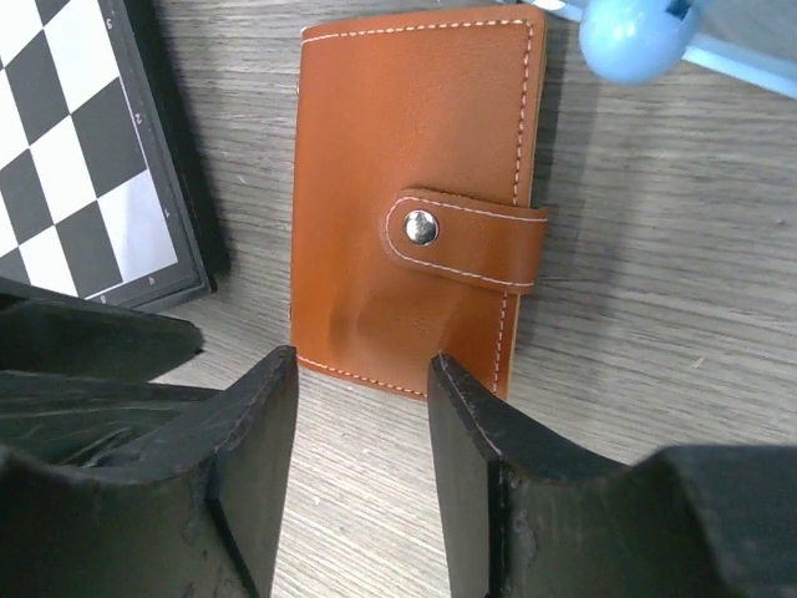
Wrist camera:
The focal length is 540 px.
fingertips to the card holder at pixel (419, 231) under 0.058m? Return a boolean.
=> True
